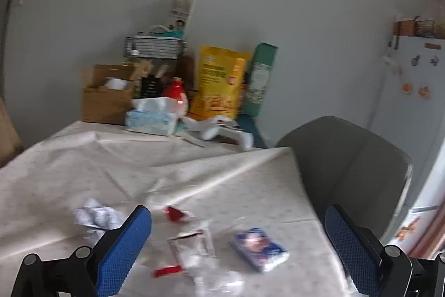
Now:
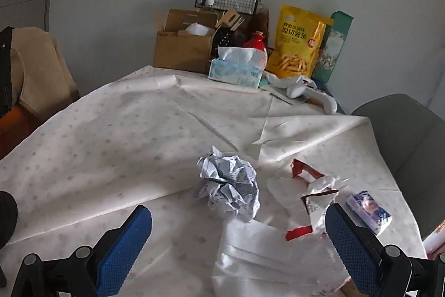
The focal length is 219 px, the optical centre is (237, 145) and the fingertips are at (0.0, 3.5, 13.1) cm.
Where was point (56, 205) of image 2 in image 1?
out of view
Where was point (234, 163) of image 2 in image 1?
[104, 213]
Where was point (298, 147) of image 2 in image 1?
[190, 192]
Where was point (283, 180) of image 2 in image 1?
[163, 224]
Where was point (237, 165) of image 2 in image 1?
[106, 214]
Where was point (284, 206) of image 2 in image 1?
[156, 248]
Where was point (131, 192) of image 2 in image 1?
[42, 235]
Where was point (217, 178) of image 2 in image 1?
[90, 225]
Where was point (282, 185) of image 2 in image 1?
[160, 229]
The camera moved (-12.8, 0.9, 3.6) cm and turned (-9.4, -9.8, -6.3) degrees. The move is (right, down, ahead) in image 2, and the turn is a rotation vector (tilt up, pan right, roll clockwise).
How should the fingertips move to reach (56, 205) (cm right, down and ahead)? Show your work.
Same point in image 1: out of view, so can't triangulate
Estimated depth ~ 17.3 cm
Right of the camera ~ -20.0 cm
Down from the camera ~ 6.6 cm
From the fingertips = (right, down, depth) - fingertips = (-20.0, 6.6, 17.3) - (0.0, 3.5, 13.1) = (-20.0, 3.1, 4.2) cm
Between the fingers? no
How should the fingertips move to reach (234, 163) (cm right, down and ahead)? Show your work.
Same point in image 1: (104, 213)
Lens distortion: too large to triangulate
Estimated depth ~ 22.5 cm
Right of the camera = (x - centre x) * depth / focal length = (234 - 237) * 22.5 / 219 = -0.3 cm
Down from the camera = (y - centre y) * depth / focal length = (163 - 145) * 22.5 / 219 = 1.8 cm
From the fingertips = (right, down, depth) - fingertips = (-0.3, 1.8, 22.5) - (0.0, 3.5, 13.1) = (-0.3, -1.7, 9.4) cm
Between the fingers? no
